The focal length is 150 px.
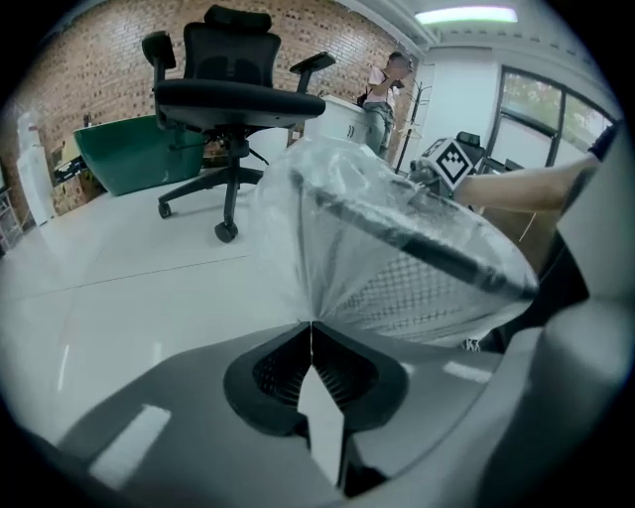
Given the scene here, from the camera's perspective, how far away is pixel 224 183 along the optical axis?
0.551 metres

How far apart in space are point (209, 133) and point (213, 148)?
120.1 cm

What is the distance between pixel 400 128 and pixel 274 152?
7.365ft

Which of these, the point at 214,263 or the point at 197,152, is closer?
the point at 214,263

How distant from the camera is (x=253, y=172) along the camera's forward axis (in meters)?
0.586

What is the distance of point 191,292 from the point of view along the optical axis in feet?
0.926

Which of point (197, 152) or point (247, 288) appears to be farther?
point (197, 152)

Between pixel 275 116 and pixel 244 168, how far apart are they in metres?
0.328

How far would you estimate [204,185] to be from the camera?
1.674 feet

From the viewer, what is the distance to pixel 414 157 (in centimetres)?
194.7

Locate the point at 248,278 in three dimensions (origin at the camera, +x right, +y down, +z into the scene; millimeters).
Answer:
(-158, 63, 348)

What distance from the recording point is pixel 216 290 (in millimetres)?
303

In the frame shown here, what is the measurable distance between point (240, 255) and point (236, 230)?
0.314 ft

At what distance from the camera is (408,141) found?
5.809 ft

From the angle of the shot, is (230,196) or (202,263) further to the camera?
(230,196)

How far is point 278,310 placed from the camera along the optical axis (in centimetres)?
30.1

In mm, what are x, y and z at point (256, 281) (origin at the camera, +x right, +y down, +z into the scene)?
(-137, 69, 347)
